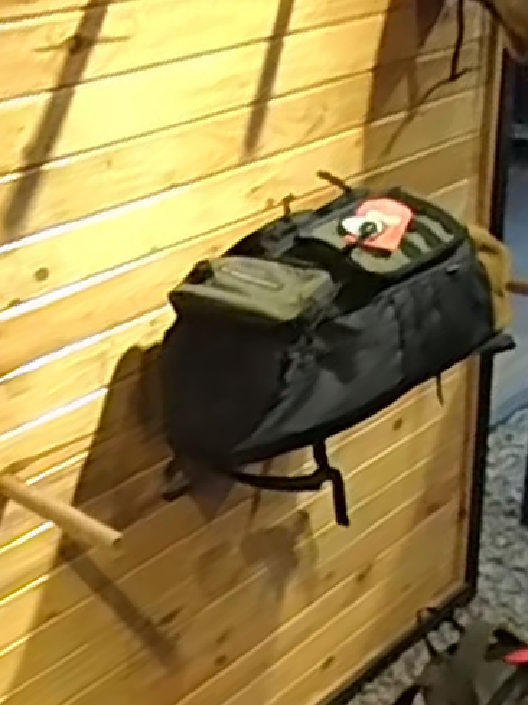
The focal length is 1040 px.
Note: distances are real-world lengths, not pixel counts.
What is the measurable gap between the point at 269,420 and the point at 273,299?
0.14 m

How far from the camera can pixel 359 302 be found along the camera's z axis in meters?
1.23

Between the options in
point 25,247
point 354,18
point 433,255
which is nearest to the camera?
point 25,247

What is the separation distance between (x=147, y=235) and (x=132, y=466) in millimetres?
305

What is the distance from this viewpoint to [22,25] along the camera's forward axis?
111.4cm

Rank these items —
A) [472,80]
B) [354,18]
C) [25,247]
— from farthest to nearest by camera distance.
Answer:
[472,80], [354,18], [25,247]

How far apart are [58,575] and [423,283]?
59.4 centimetres

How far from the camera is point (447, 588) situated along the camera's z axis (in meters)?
2.10

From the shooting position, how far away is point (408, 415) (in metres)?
1.82

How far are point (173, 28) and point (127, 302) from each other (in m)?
0.33

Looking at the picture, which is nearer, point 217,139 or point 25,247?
point 25,247

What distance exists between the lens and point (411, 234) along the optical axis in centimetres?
128.1

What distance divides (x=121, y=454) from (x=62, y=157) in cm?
39.3

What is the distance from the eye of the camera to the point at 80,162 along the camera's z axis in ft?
3.99

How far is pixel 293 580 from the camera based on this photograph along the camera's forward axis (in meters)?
1.73

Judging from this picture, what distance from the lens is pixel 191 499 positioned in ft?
4.81

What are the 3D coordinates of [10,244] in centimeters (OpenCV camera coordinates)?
(-27.9, -11.7, 116.2)

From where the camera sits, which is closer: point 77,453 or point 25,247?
point 25,247

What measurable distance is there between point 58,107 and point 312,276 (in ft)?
1.10

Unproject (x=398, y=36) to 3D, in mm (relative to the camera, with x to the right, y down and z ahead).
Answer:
(200, -465, 1614)

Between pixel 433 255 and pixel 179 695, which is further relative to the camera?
pixel 179 695

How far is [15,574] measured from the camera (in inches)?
50.09

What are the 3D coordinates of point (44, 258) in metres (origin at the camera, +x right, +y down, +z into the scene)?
(-0.250, -0.105, 1.198)
